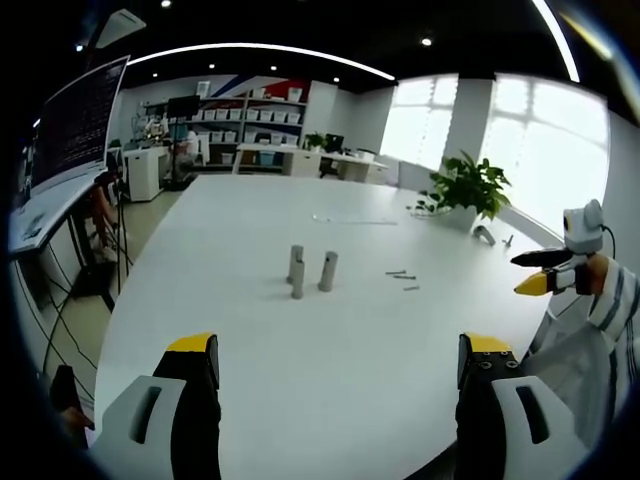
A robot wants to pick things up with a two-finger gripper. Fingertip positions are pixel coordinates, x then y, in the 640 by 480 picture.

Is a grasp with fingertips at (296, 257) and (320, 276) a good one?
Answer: No

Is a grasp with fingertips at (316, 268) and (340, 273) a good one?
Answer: Yes

